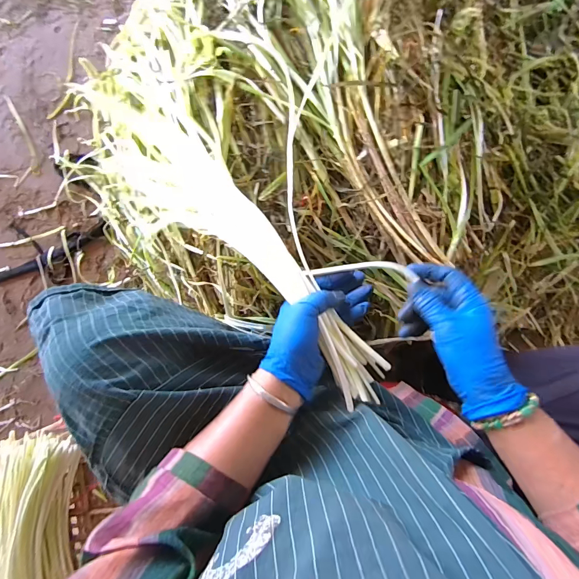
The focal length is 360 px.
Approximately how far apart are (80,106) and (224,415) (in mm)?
837

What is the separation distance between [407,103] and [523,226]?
0.328 meters

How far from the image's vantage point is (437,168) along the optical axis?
16.88 inches

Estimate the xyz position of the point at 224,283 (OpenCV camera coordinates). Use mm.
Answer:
(-99, -9, 541)

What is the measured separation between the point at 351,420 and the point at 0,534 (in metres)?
0.484

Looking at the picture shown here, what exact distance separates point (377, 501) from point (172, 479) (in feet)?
0.564

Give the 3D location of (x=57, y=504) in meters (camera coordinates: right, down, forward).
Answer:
(-0.319, 0.295, 0.491)

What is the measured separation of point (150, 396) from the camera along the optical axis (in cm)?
34.3

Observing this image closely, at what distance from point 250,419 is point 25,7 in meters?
1.098

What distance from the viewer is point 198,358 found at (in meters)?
0.387

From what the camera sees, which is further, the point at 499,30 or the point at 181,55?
the point at 499,30

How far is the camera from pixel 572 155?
0.594m

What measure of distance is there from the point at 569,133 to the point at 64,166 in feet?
3.260

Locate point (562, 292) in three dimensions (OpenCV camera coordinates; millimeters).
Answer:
(483, 5, 634)

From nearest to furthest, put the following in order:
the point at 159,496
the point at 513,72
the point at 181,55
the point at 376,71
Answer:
1. the point at 159,496
2. the point at 376,71
3. the point at 181,55
4. the point at 513,72

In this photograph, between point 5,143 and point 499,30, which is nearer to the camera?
point 499,30

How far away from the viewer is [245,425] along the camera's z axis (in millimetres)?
322

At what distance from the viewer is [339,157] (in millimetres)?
450

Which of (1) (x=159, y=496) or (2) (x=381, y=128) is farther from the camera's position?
(2) (x=381, y=128)

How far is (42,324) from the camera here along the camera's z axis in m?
0.371

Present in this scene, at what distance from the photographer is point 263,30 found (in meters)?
0.459

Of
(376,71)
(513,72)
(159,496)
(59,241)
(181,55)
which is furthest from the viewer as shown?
(59,241)

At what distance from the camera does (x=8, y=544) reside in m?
0.455
